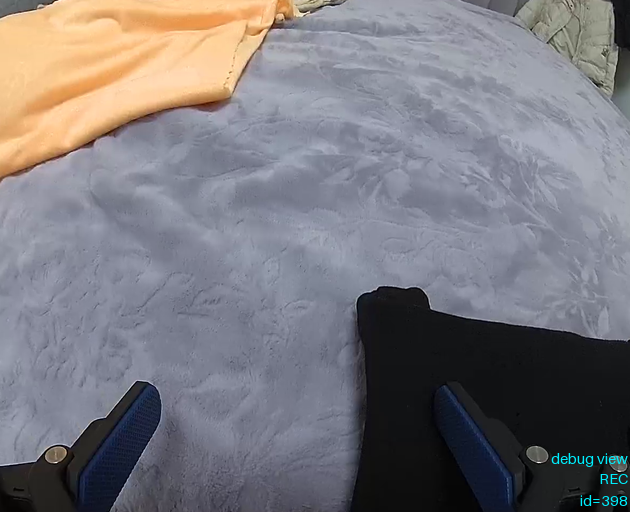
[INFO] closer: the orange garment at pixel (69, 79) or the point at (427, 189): the point at (427, 189)
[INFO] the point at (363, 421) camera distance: 5.4 in
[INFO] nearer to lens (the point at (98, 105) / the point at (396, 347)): the point at (396, 347)
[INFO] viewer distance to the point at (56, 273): 6.5 in
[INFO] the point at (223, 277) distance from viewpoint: 6.8 in
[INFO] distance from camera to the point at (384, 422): 4.9 in
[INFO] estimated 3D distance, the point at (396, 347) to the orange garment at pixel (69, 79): 16.8 in
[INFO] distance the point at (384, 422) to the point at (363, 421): 0.6 in
